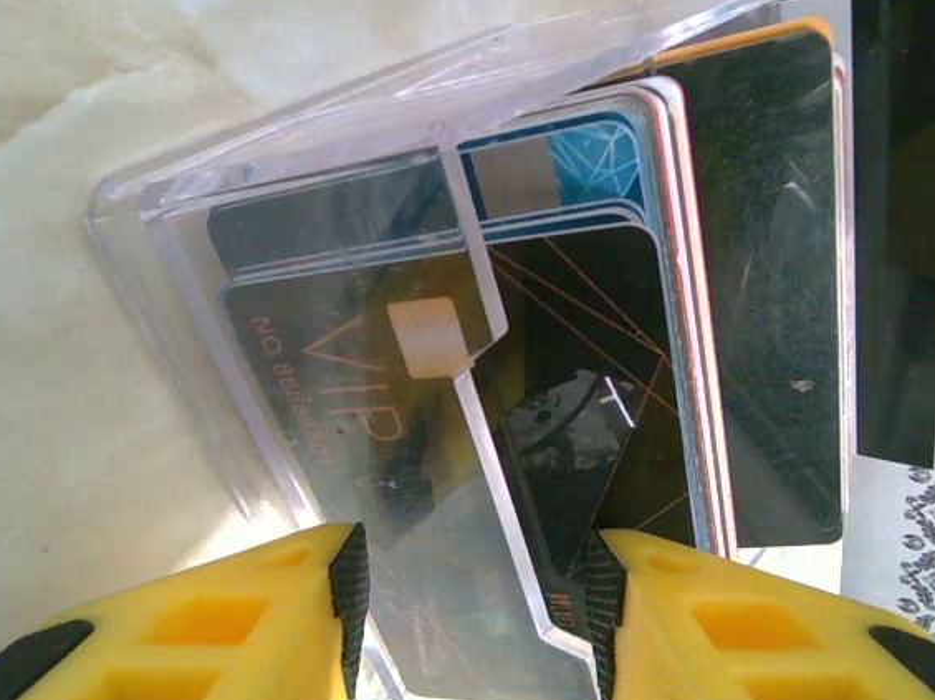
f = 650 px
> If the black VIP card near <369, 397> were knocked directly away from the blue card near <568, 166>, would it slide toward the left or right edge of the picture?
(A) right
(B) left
B
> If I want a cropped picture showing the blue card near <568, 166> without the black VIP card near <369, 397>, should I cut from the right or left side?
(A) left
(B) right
A
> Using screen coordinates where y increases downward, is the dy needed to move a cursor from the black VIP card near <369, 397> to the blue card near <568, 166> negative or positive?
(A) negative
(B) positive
A
